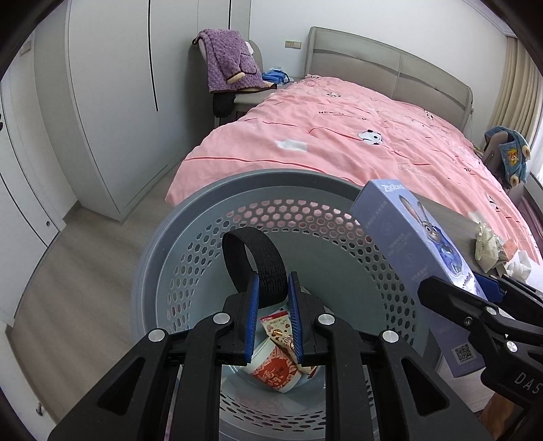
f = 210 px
Query: What's the depth of the snack wrapper @ (279, 331) in this frame?
(A) 11.8 inches
(B) 5.9 inches
Result: A
Query: From the camera, how far is the purple garment @ (227, 71)?
(A) 23.2 inches
(B) 14.5 inches
(C) 37.2 inches
Result: C
Query: How long would a straight line from the red-and-white paper cup @ (275, 369) to the snack wrapper @ (279, 331) be?
(A) 1.2 inches
(B) 2.5 inches
(C) 0.6 inches
(D) 5.3 inches
Result: B
